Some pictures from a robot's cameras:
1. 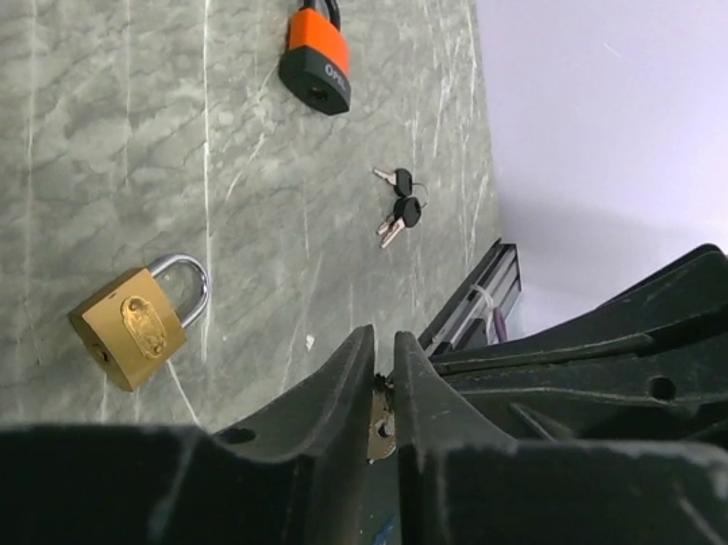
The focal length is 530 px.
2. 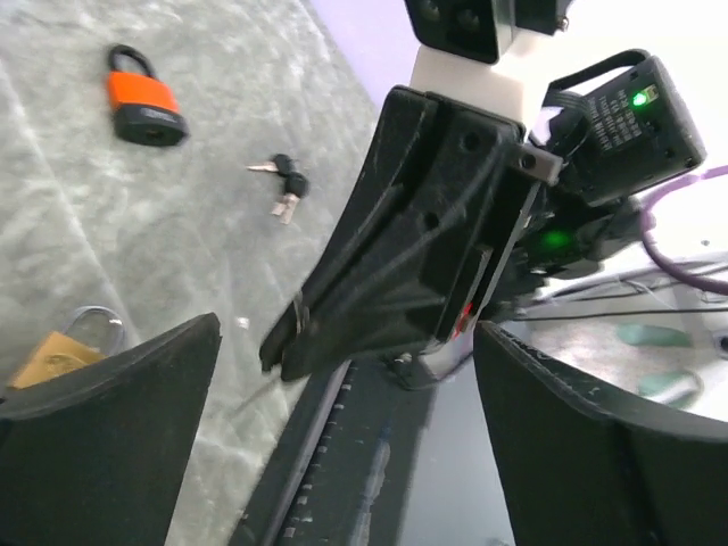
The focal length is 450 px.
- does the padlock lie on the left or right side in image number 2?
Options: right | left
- left
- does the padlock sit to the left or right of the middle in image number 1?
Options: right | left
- left
